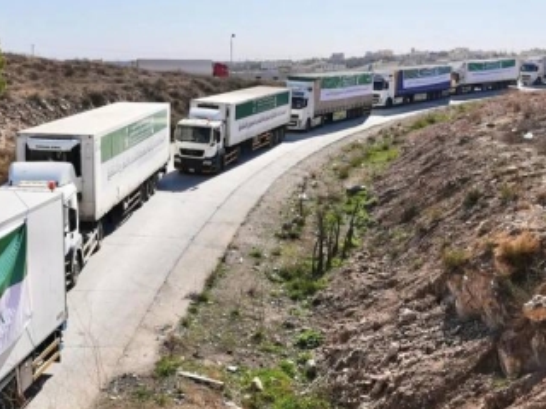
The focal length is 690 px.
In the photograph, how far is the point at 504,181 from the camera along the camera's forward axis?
62.9 feet

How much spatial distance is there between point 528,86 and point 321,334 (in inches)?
2410

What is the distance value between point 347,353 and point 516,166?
10.00 m

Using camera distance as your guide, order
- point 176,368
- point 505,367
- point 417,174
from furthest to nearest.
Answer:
point 417,174
point 176,368
point 505,367

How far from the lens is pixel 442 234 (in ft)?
57.6

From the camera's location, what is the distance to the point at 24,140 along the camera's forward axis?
18.2 meters

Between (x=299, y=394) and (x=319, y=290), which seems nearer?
(x=299, y=394)

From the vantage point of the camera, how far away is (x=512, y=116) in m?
30.9

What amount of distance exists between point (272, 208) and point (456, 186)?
277 inches

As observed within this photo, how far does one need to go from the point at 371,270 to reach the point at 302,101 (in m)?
27.7

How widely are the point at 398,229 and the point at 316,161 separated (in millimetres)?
14795

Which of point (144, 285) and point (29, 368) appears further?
point (144, 285)

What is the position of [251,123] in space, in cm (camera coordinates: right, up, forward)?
(-109, 409, 3456)

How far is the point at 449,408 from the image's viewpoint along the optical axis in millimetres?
10596

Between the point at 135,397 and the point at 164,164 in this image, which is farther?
the point at 164,164

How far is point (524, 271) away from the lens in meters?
12.6

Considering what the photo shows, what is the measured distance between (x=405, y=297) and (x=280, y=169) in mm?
18258

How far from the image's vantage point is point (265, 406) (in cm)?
1203

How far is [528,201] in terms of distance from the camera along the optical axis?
1631 cm

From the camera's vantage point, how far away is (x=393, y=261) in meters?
18.1

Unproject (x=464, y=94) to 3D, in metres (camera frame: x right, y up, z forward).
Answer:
(18.04, 10.41, 65.53)

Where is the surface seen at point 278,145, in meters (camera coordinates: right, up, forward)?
(0.33, 3.39, 39.51)

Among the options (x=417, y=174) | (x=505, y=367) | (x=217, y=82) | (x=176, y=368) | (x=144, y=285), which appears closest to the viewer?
(x=505, y=367)
